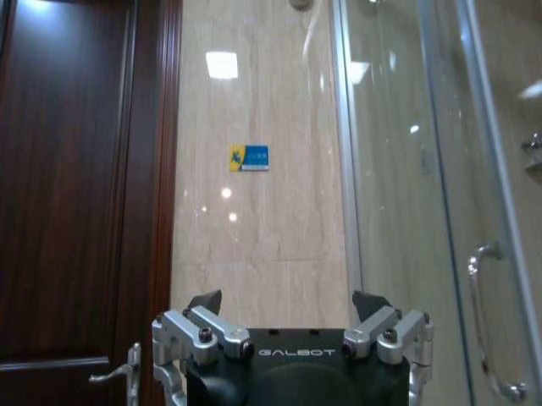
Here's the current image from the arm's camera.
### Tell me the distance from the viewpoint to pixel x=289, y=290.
About 784 millimeters from the camera.

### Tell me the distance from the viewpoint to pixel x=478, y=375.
About 408 millimeters from the camera.

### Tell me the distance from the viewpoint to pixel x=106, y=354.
About 802 millimeters from the camera.

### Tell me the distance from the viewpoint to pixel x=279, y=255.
About 799 millimeters from the camera.

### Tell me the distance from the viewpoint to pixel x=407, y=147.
About 596 millimeters from the camera.

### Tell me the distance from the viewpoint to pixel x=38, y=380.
About 771 millimeters from the camera.

